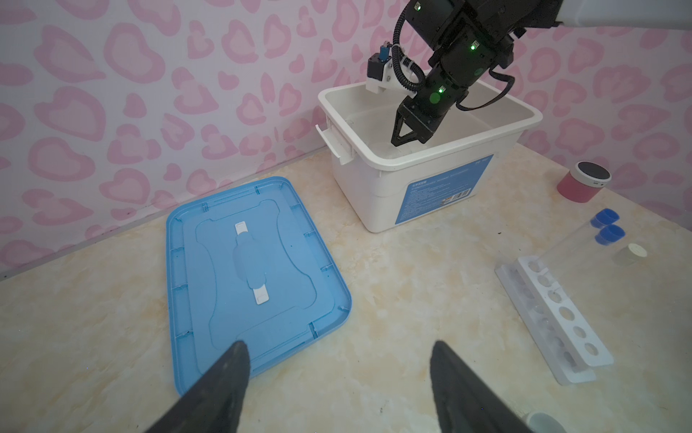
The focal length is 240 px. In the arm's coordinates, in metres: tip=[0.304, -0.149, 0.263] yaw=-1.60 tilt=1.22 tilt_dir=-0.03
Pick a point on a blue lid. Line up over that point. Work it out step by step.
Blue lid: pixel (258, 287)
Going straight down, the gripper lands at: (332, 425)
Offset right in the image ≈ -0.117 m
Offset up in the image ≈ 0.159 m
Image right, in the arm's axes = (cos(yaw), sin(yaw)) = (cos(-1.60), sin(-1.60)) = (-0.029, -1.000)
Image up, in the arm's axes = (-sin(yaw), cos(yaw)) = (1.000, -0.029)
Move = offset right * image right + offset up * image up = -0.117 * (-0.029, -1.000) + 0.159 * (1.000, -0.029) = (0.162, 0.112) m
Goal = tip + move = (0.304, -0.149) + (0.162, 0.112) = (0.466, -0.037) m
Distance to move = sqrt(0.162^2 + 0.112^2) = 0.197 m
Lined up to begin with (within 0.02 m)? 0.197 >= 0.02, so no
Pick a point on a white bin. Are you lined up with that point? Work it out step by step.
White bin: pixel (400, 182)
Going straight down, the gripper lands at: (332, 425)
Offset right in the image ≈ 0.100 m
Offset up in the image ≈ 0.249 m
Image right, in the arm's axes = (cos(yaw), sin(yaw)) = (cos(-1.60), sin(-1.60)) = (-0.029, -1.000)
Image up, in the arm's axes = (-sin(yaw), cos(yaw)) = (1.000, -0.029)
Move = offset right * image right + offset up * image up = 0.100 * (-0.029, -1.000) + 0.249 * (1.000, -0.029) = (0.246, -0.107) m
Goal = tip + move = (0.304, -0.149) + (0.246, -0.107) = (0.550, -0.256) m
Distance to move = sqrt(0.246^2 + (-0.107)^2) = 0.268 m
Lined up (within 0.02 m)? 0.268 >= 0.02, so no
